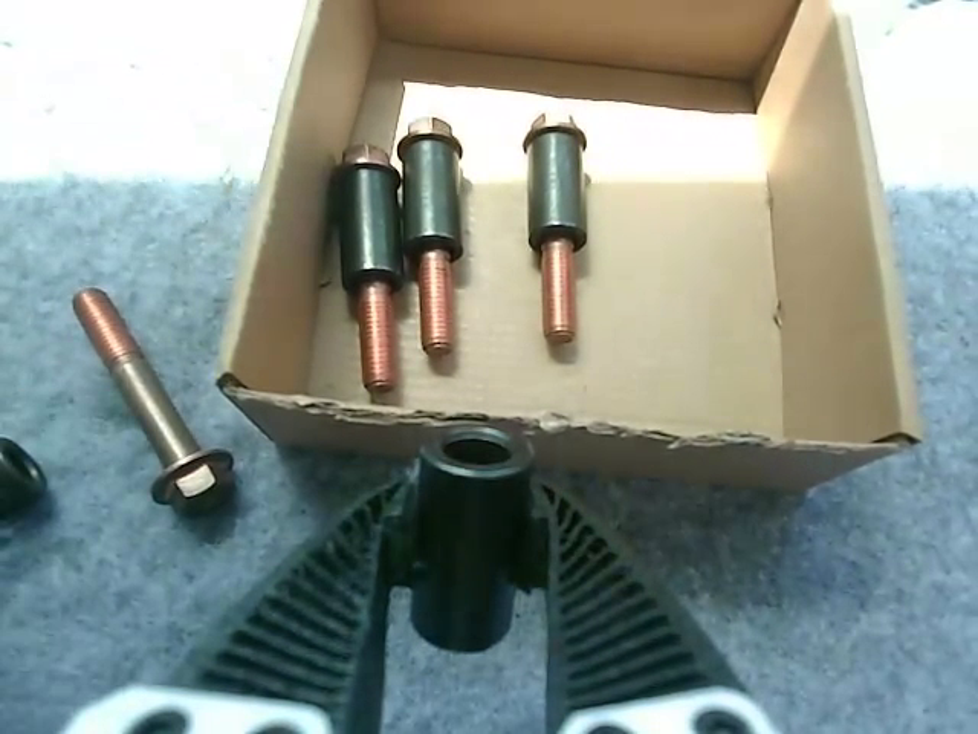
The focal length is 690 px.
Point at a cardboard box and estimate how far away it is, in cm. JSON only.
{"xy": [738, 358], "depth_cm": 21.2}
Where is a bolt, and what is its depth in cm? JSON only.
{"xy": [194, 482], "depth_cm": 17.3}
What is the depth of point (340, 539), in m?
0.104
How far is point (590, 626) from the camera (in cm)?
8.9
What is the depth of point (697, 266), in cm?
22.3
